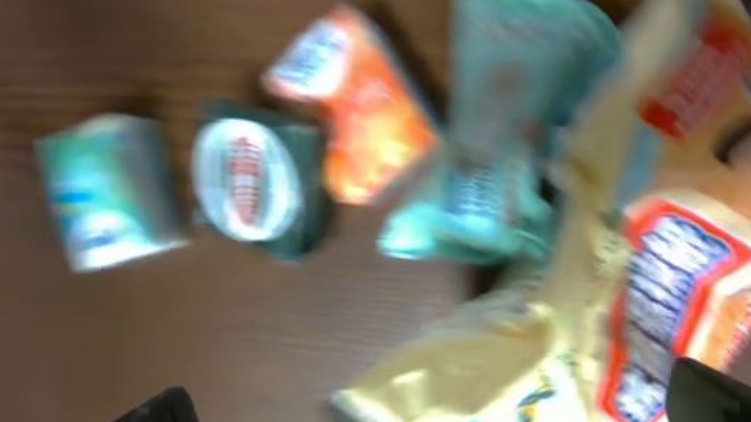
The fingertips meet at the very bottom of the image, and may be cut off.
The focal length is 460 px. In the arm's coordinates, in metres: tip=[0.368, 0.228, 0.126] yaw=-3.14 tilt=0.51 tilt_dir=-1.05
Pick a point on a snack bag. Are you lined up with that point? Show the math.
Snack bag: pixel (337, 70)
Spot straight below the gripper: (457, 362)
Error right in the image ≈ -0.063 m
Error up in the image ≈ 0.113 m
Image right, in the arm's axes = (cos(yaw), sin(yaw)) = (cos(-3.14), sin(-3.14)) = (-1.000, -0.002)
Image up, in the arm's axes = (-sin(yaw), cos(yaw)) = (0.002, -1.000)
Move = error right × image right + error up × image up = -0.063 × (-1.000, -0.002) + 0.113 × (0.002, -1.000) = (0.063, -0.113) m
Goal = tip + move = (0.368, 0.228) + (0.063, -0.113) = (0.431, 0.115) m
Distance to move = √(0.063² + (-0.113)²) = 0.129 m
Lined up (within 0.02 m)? 0.129 ≥ 0.02, so no
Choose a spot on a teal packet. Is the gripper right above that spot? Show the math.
Teal packet: pixel (111, 194)
Spot straight below the gripper: (457, 362)
Error right in the image ≈ -0.188 m
Error up in the image ≈ 0.061 m
Image right, in the arm's axes = (cos(yaw), sin(yaw)) = (cos(-3.14), sin(-3.14)) = (-1.000, -0.002)
Image up, in the arm's axes = (-sin(yaw), cos(yaw)) = (0.002, -1.000)
Move = error right × image right + error up × image up = -0.188 × (-1.000, -0.002) + 0.061 × (0.002, -1.000) = (0.188, -0.061) m
Goal = tip + move = (0.368, 0.228) + (0.188, -0.061) = (0.556, 0.167) m
Distance to move = √(0.188² + (-0.061)²) = 0.198 m
Lined up (within 0.02 m)? 0.198 ≥ 0.02, so no
